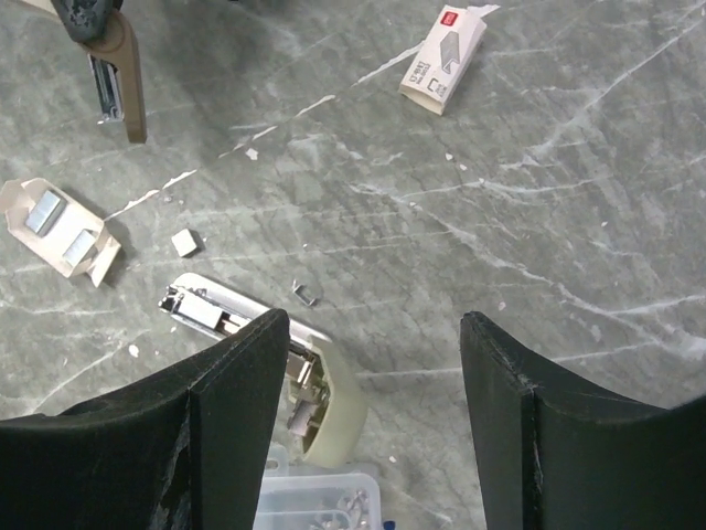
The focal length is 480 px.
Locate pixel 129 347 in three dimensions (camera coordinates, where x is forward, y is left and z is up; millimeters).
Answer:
(309, 138, -51)

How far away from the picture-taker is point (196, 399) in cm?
8.4

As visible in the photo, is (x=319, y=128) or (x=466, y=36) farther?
(x=319, y=128)

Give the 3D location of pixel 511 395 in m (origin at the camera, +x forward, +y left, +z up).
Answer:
(0.084, -0.028, -0.023)

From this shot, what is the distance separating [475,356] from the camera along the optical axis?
0.12 meters

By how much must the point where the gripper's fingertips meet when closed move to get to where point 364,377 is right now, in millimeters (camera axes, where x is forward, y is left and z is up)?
(132, 0, -48)

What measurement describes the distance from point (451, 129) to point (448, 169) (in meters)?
0.02

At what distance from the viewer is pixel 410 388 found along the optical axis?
276mm

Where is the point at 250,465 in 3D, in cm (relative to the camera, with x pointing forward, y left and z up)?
(11.2, 2.3, -4.6)

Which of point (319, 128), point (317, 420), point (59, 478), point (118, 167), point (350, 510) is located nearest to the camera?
point (59, 478)

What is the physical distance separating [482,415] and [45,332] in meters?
0.31

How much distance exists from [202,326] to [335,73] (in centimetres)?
17.2

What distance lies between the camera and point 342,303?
0.29 m

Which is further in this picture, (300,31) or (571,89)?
(300,31)

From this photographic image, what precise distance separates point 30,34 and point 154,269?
188 mm

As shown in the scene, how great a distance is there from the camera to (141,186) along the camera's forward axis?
316 millimetres

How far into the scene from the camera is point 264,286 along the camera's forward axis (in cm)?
29.6

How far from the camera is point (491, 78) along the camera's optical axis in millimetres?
282

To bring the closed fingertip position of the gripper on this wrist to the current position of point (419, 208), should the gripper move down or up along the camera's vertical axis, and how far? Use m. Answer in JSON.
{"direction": "up", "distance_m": 0.052}

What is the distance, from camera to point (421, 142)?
286 mm

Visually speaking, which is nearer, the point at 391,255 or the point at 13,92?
the point at 391,255

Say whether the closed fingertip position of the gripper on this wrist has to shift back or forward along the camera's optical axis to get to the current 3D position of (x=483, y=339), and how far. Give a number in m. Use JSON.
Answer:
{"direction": "back", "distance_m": 0.038}

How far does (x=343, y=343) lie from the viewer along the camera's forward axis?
285 millimetres

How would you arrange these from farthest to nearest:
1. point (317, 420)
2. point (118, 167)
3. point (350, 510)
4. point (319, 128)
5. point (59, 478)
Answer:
1. point (118, 167)
2. point (319, 128)
3. point (350, 510)
4. point (317, 420)
5. point (59, 478)

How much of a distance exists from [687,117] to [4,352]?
0.44 meters

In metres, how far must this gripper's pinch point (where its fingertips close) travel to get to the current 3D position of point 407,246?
0.14

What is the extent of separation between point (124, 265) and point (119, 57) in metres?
0.13
